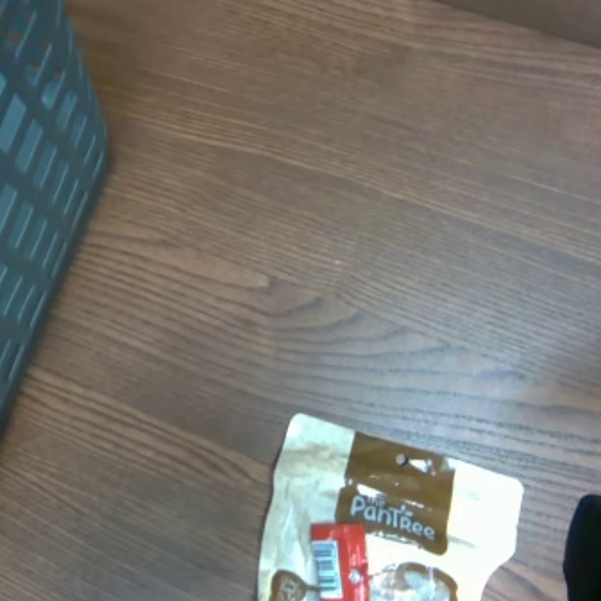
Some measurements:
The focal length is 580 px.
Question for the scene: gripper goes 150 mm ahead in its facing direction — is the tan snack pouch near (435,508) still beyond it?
Yes
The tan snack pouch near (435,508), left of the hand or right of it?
Right!
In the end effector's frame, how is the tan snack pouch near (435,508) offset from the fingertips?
Right by 118 mm / down by 195 mm / forward by 207 mm
